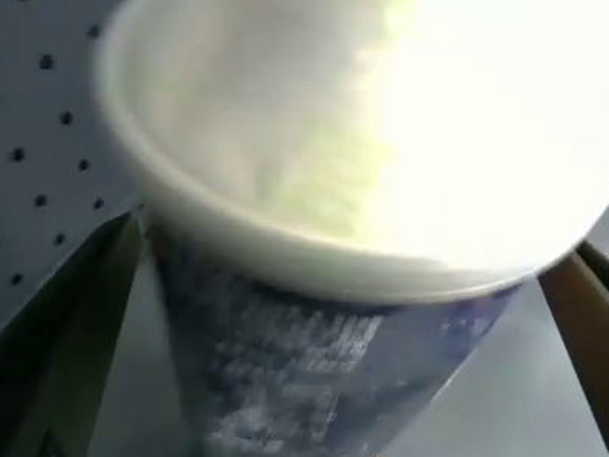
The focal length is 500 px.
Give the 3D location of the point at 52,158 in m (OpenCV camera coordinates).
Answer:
(-0.113, -0.031, 0.223)

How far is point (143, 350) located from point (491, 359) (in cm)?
18.3

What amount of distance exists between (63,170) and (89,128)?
0.024 m

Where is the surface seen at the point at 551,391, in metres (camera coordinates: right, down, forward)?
(0.126, 0.084, 0.252)

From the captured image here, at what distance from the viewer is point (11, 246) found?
0.712 ft

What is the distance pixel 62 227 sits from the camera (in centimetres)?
24.2

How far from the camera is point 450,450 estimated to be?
23.1 centimetres

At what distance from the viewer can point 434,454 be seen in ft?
0.753

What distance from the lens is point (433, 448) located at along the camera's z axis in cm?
23.1

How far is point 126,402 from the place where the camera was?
238 mm

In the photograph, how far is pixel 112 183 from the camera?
0.266 metres

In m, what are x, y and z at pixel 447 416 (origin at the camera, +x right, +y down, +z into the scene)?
(0.070, 0.093, 0.242)

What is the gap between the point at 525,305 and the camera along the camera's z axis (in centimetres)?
28.6

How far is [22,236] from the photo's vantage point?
0.728 feet

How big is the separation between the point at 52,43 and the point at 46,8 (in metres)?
0.013

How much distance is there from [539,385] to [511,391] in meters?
0.016
